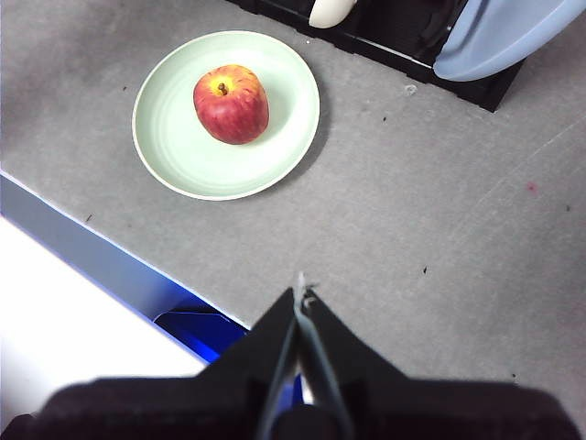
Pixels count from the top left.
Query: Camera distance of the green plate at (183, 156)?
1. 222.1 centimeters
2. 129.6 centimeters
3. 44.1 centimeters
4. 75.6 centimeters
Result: 3. 44.1 centimeters
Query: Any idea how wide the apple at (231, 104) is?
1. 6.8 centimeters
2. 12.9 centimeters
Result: 1. 6.8 centimeters
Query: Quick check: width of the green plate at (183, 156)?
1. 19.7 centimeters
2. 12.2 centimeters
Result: 1. 19.7 centimeters
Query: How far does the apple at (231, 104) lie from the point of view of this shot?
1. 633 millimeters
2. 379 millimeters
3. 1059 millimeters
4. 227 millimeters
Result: 2. 379 millimeters
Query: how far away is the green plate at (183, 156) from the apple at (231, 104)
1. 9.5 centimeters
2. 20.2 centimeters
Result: 1. 9.5 centimeters
